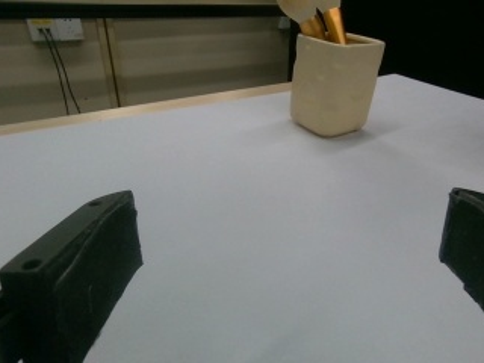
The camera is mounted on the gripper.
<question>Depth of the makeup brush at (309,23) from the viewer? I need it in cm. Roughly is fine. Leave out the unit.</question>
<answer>37</answer>
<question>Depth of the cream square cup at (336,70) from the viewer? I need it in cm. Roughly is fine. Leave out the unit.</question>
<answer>35</answer>
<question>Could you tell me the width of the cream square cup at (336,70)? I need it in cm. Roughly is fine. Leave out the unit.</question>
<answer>10</answer>
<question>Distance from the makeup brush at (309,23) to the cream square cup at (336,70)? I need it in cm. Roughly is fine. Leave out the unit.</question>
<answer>7</answer>
